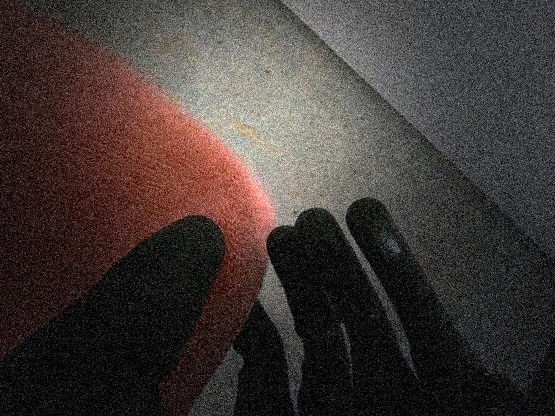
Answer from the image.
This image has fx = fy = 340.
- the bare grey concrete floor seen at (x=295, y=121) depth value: 0.622 m
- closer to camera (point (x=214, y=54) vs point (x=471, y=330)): point (x=214, y=54)
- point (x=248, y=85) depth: 0.581 m
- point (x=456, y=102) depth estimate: 0.620 m
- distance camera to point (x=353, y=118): 0.668 m
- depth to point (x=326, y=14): 0.573 m
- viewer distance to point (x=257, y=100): 0.591 m
